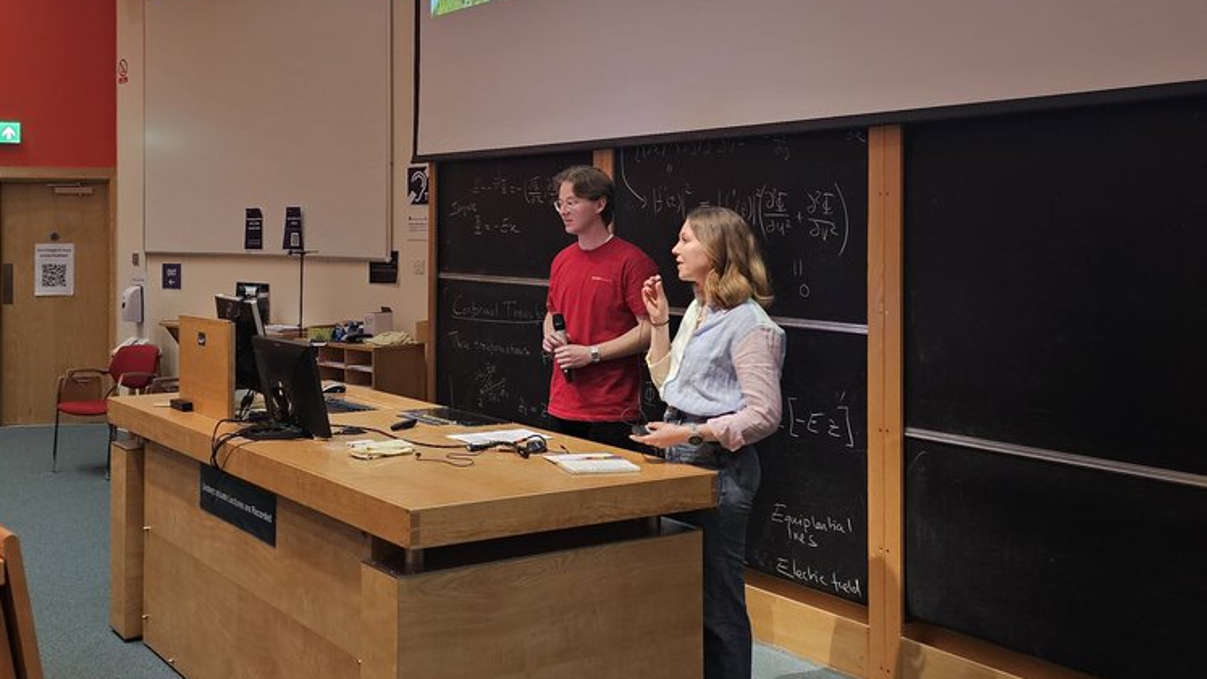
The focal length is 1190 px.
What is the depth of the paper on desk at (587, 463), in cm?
287.0
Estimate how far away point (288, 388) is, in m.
3.248
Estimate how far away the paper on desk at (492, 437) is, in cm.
321.7
